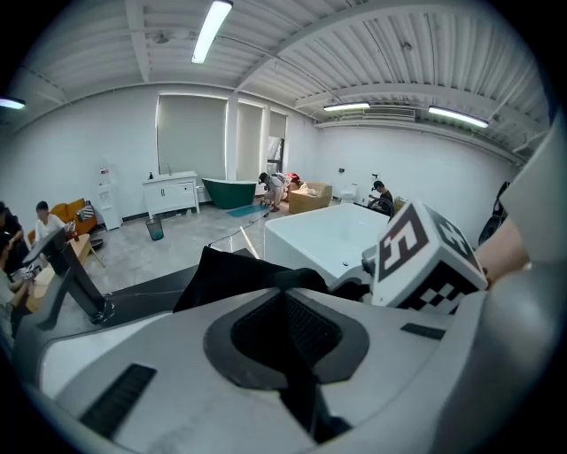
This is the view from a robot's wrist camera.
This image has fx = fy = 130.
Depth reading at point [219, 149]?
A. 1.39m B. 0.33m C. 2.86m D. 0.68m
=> C
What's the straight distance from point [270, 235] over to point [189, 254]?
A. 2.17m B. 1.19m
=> B
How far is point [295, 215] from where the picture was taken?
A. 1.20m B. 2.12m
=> A
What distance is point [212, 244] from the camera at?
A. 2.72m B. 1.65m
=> B
